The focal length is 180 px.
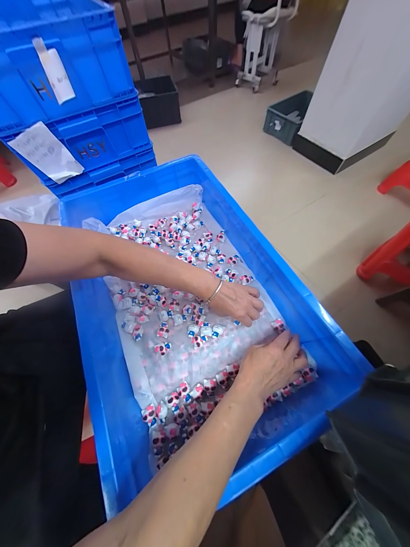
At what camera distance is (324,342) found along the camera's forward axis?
0.311m

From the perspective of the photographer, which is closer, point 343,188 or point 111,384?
point 111,384

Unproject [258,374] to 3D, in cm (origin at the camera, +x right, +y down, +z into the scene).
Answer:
(8.5, 16.1, 27.8)

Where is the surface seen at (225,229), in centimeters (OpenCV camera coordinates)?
(6.2, -12.9, 51.3)

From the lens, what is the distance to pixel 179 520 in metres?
0.157

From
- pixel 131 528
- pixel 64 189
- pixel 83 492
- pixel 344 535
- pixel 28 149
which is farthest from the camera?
pixel 64 189

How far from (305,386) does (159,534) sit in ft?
0.986

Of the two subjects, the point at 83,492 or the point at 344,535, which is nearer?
the point at 344,535

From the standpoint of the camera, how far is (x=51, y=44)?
0.394 meters

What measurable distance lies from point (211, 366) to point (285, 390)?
14.9 centimetres

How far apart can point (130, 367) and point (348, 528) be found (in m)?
0.355

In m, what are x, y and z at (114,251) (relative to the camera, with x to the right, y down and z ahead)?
(-0.144, -0.036, 0.279)

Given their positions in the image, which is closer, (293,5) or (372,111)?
(372,111)

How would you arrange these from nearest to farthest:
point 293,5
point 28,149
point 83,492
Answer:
point 83,492, point 28,149, point 293,5

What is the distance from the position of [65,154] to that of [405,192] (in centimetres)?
180.7

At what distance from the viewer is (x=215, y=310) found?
36.4 centimetres

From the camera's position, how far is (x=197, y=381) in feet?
1.194

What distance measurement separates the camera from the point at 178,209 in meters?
0.572

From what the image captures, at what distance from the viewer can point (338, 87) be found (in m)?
1.063

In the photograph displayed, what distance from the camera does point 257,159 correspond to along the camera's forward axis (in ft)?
5.693

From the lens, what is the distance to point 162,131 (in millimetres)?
1863

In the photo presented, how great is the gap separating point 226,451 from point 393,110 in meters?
1.774

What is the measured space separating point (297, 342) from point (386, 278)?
2.886 ft
